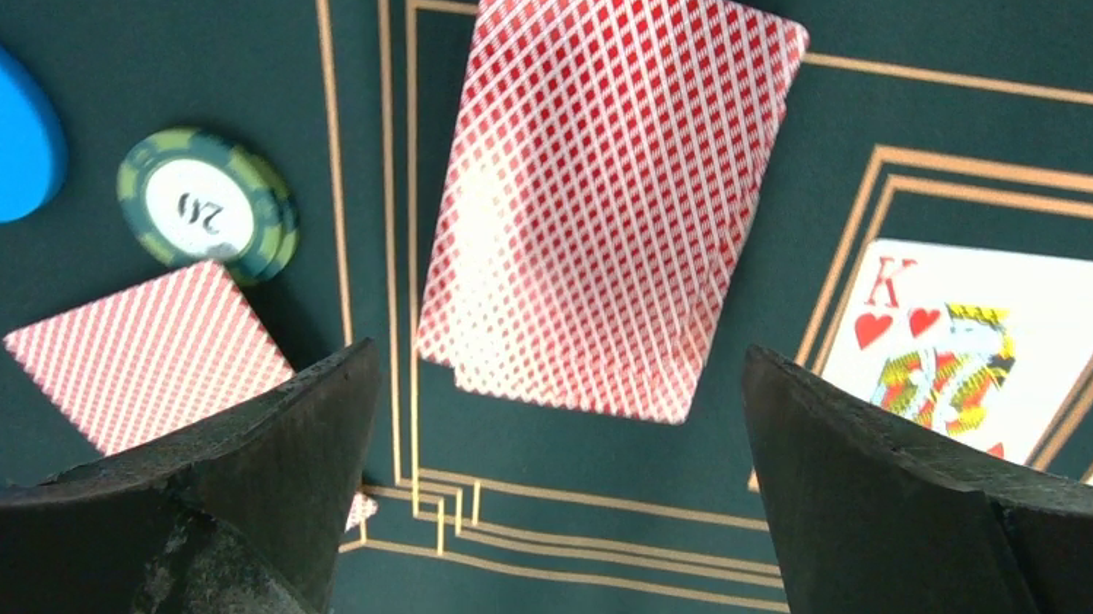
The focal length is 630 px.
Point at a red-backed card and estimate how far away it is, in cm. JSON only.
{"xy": [629, 78], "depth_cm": 12.6}
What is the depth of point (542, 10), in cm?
12.2
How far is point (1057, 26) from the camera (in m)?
0.122
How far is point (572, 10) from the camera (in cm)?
12.1
